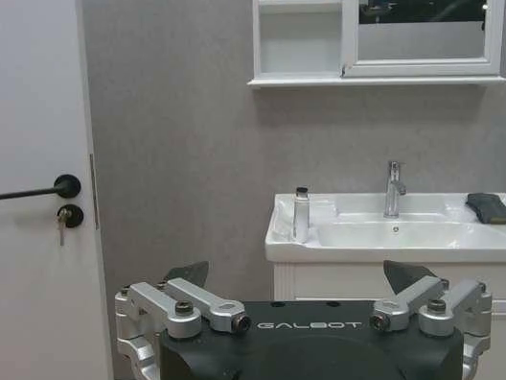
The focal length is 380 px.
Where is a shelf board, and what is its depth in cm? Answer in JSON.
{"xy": [312, 4], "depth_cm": 116.2}
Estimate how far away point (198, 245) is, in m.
1.40
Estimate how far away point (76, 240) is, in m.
0.81
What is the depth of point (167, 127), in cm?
133.6
